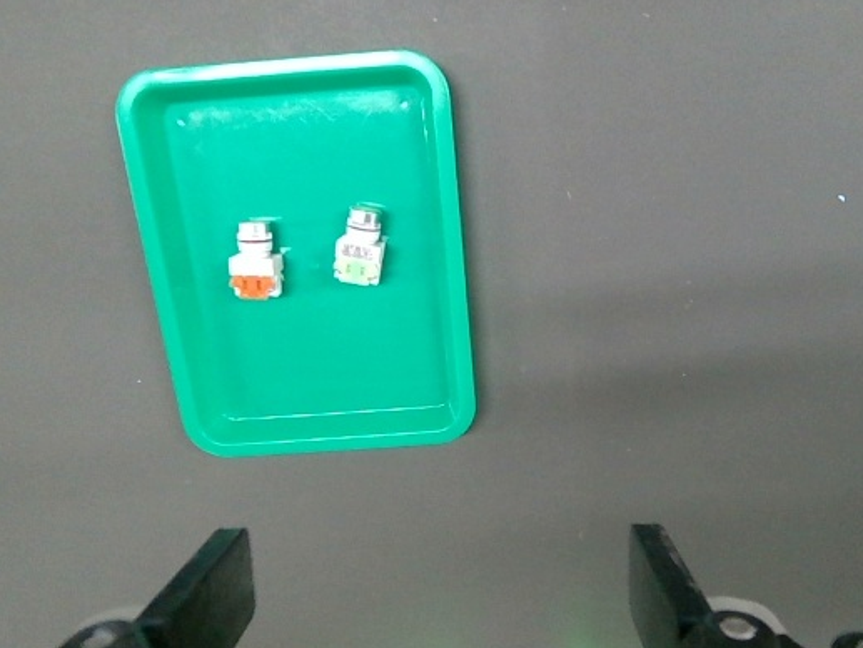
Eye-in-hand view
(1) Any idea how wide the pale green cap is, in millimetres?
Solution: 41
(2) what is distance between the pale green cap at x=363, y=244 and the green tray at x=312, y=368
Use millimetres.
Solution: 134
(3) how long is the thing, the pale green cap
Use millimetres.
Solution: 63
